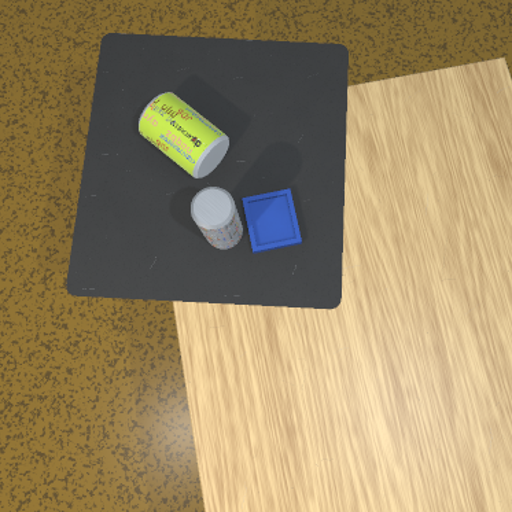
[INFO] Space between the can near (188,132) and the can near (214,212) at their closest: 5.2 centimeters
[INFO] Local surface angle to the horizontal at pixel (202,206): 1°
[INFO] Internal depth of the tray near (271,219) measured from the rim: 0.8 centimeters
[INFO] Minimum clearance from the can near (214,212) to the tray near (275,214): 0.8 centimeters
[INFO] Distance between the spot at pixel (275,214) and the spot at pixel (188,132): 16.5 centimeters
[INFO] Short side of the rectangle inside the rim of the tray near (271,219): 5.6 centimeters
